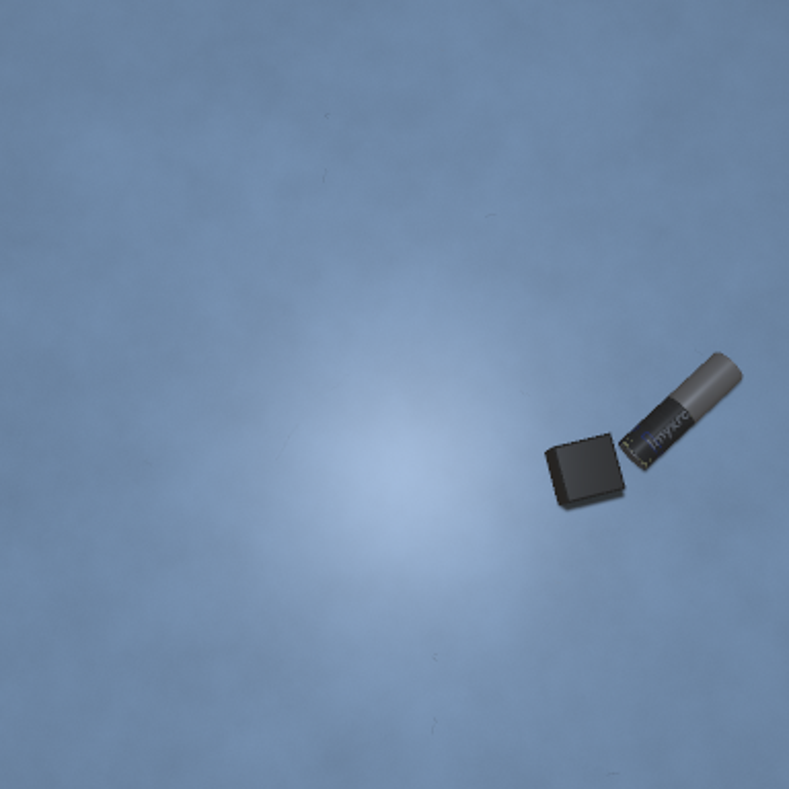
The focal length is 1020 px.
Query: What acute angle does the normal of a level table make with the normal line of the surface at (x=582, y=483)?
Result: 0 degrees.
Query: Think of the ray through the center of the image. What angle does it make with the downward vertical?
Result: 8 degrees.
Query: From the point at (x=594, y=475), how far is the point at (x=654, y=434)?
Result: 4 cm.
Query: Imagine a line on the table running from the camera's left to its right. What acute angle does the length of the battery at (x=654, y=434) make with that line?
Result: 42 degrees.
